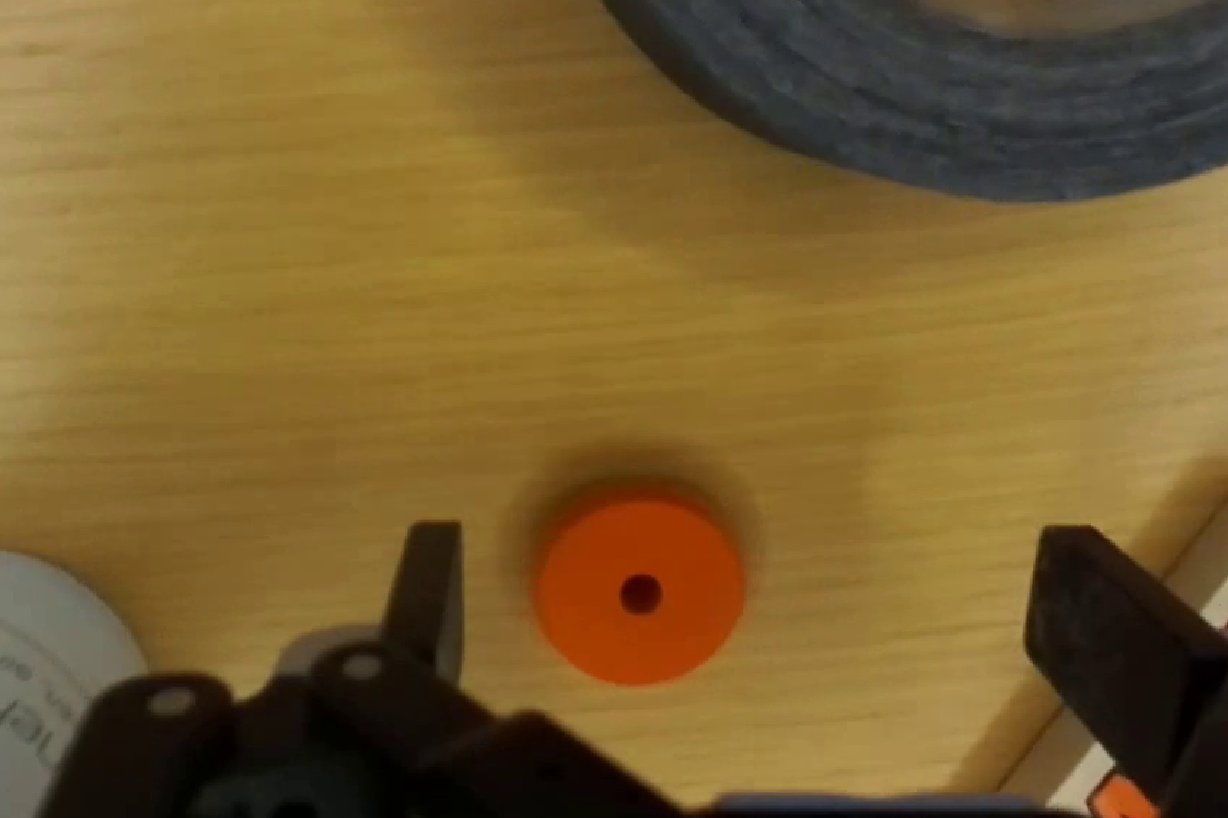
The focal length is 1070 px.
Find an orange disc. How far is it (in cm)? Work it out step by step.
Position in the image: (643, 555)
Endpoints: (529, 581), (746, 581)
Apparent span = 746 - 529 = 217 px
Physical span: about 3.8 cm
Distance from the camera = focal length * physical span / apparent span = 1070 * 3.8 / 217 = 18.7 cm
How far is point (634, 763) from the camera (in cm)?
20.7
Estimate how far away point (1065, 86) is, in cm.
12.3
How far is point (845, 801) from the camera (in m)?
0.098
